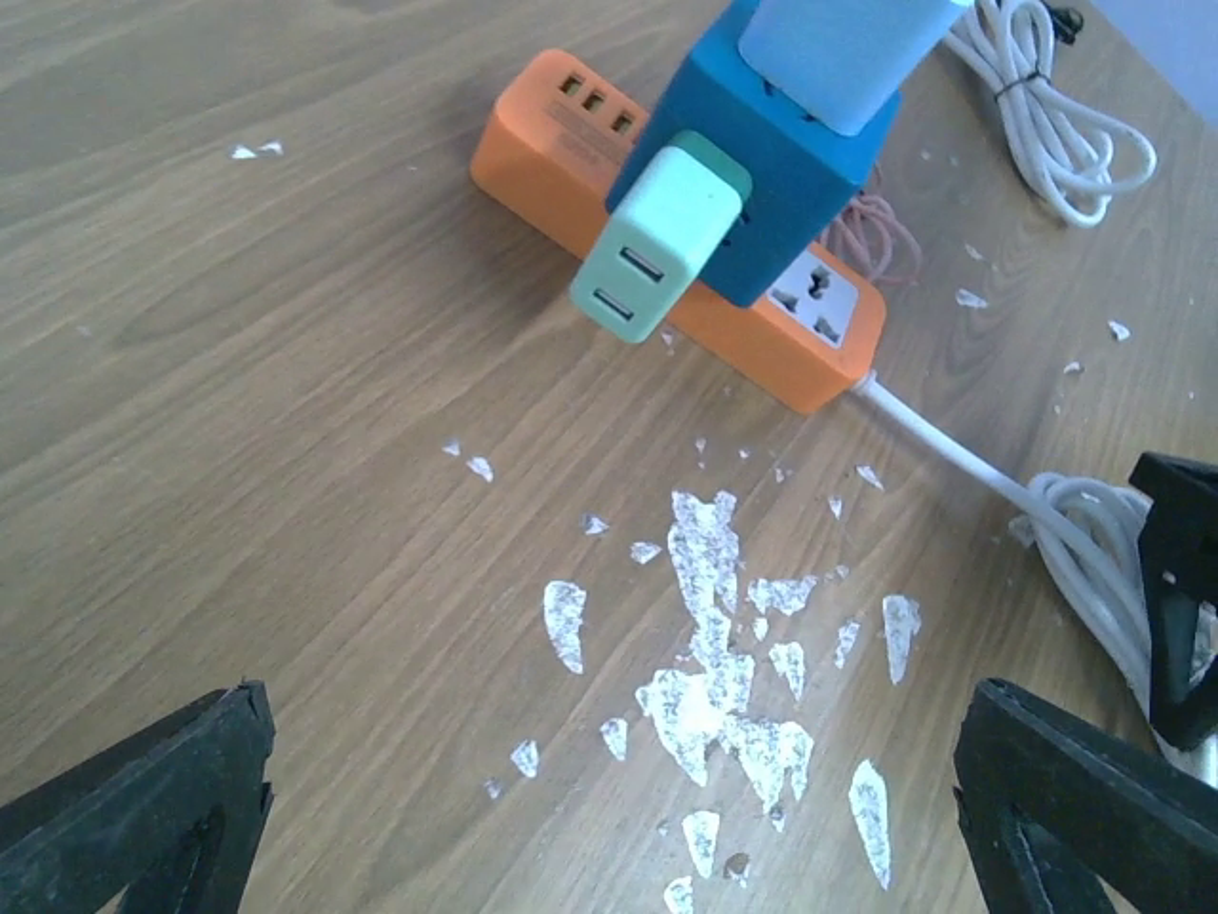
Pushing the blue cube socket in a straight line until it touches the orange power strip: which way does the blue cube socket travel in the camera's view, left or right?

Left

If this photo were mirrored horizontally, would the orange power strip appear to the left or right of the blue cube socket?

Right

